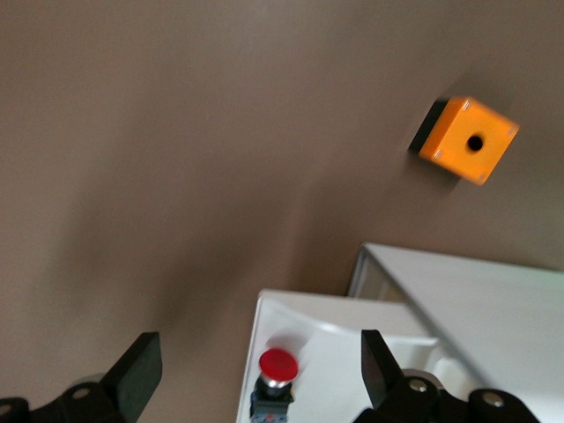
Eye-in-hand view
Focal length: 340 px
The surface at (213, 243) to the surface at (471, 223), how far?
0.363 m
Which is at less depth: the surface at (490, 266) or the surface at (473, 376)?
The surface at (473, 376)
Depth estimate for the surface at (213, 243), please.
0.454 m
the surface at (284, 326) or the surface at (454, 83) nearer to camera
The surface at (284, 326)
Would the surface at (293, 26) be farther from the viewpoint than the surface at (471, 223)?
No
